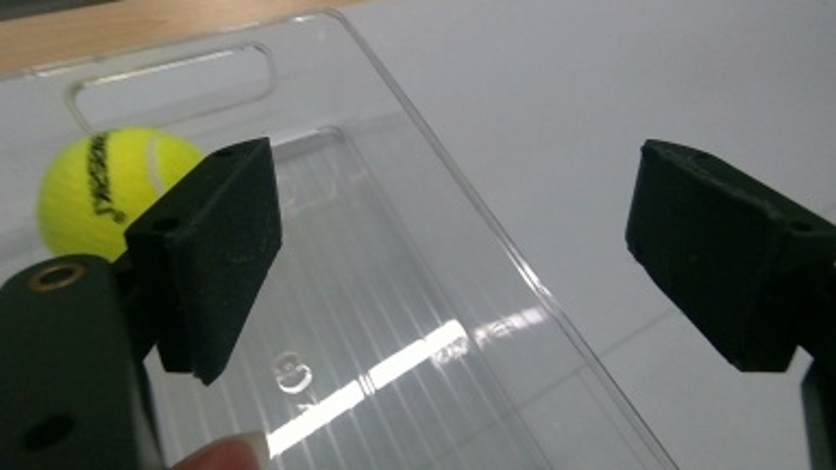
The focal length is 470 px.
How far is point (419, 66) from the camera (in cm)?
32.2
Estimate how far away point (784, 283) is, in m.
0.07
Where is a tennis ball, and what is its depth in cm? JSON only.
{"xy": [112, 172], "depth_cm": 16.3}
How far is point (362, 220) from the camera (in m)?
0.24
